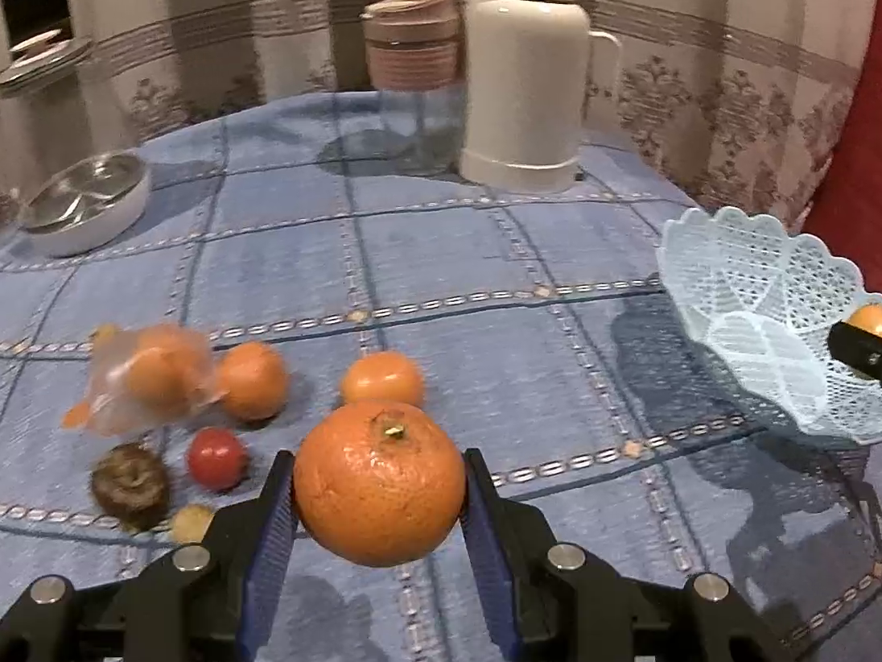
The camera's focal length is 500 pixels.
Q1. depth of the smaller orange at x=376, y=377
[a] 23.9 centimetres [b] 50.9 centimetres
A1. [a] 23.9 centimetres

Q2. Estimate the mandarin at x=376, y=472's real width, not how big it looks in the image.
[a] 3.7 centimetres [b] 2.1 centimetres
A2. [a] 3.7 centimetres

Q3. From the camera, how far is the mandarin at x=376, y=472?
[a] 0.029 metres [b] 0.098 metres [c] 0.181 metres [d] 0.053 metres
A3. [b] 0.098 metres

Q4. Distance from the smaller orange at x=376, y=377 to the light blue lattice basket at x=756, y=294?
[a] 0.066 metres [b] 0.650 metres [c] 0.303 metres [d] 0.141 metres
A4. [c] 0.303 metres

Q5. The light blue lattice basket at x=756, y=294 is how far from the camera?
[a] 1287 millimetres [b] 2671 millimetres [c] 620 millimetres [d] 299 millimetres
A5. [d] 299 millimetres

